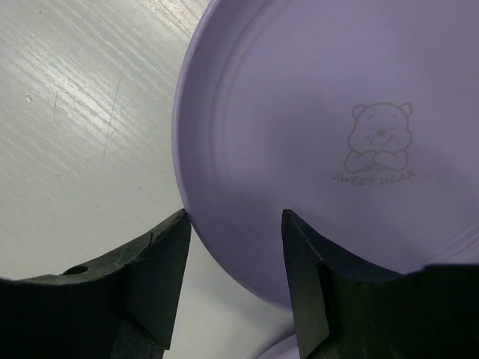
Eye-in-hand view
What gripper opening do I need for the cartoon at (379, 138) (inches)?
~1.2 in.
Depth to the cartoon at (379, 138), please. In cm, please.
~14.4 cm.
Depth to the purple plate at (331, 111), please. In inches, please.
~5.5 in.
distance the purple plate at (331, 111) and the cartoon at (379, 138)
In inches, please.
~1.1 in.
